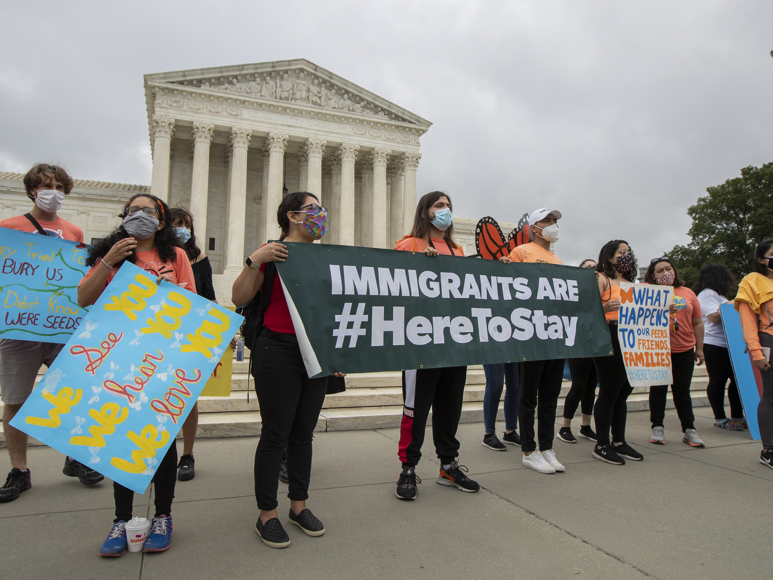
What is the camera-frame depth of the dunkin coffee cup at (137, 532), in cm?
267.2
